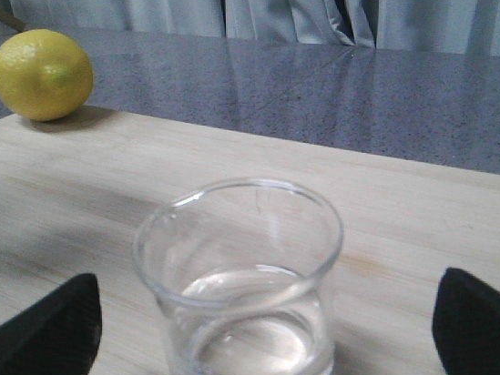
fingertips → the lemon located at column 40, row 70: 0.264 m
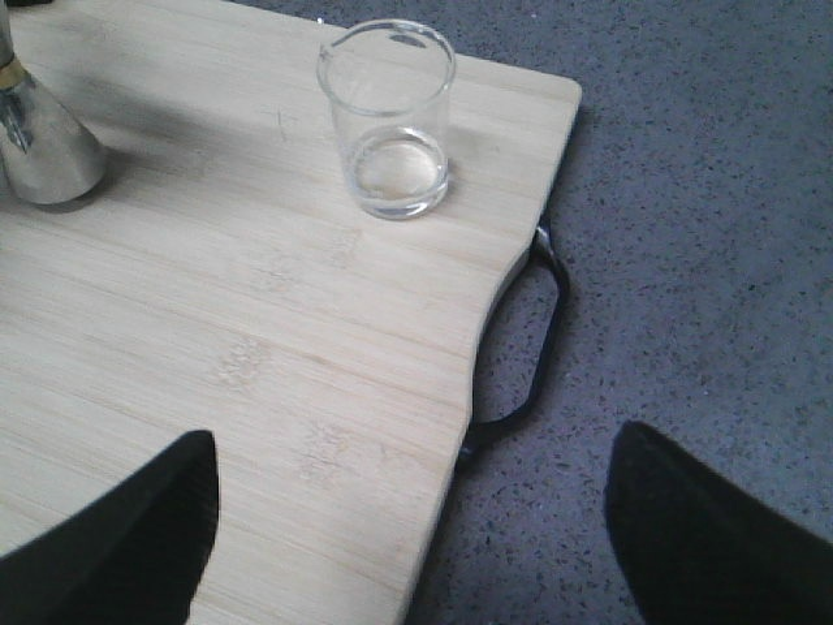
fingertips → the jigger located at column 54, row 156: 0.222 m
